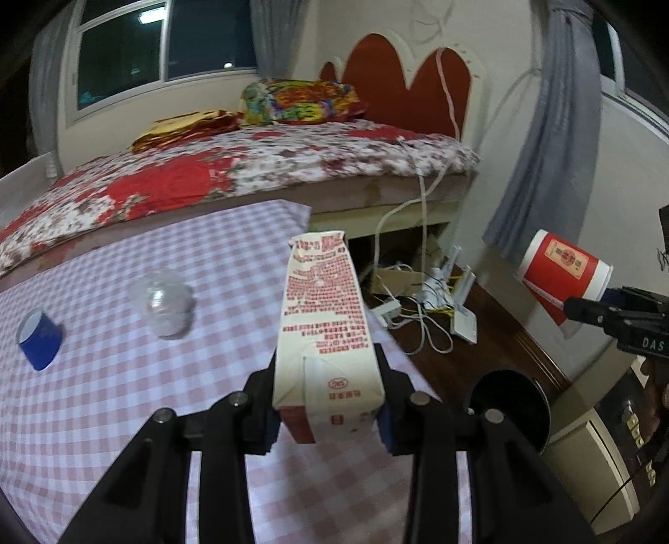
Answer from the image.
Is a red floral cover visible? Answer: yes
